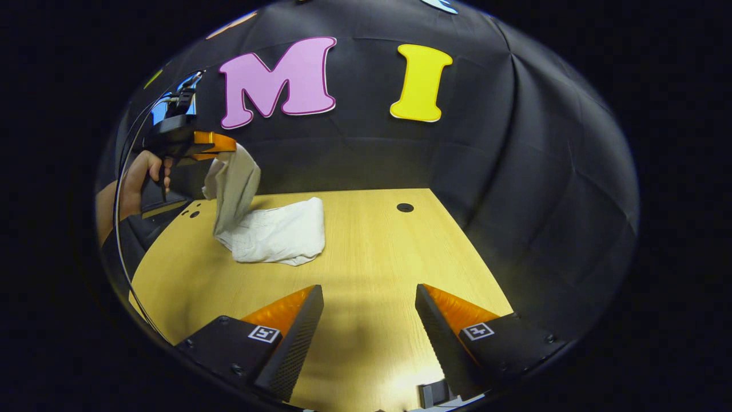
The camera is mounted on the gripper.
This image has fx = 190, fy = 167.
Query: What's the distance from my viewpoint to the pale wooden table at pixel (372, 257)? Use cm.
Result: 40.9 cm
Query: What's the distance from my viewpoint to the spot at (426, 186)? Use cm.
Result: 67.6 cm
Query: What's the distance from my viewpoint to the spot at (254, 90)? Use cm.
Result: 34.0 cm
Query: What's the distance from my viewpoint to the spot at (386, 273)? Use cm.
Result: 37.1 cm
Query: What's the distance from my viewpoint to the spot at (510, 278)? Use cm.
Result: 54.5 cm
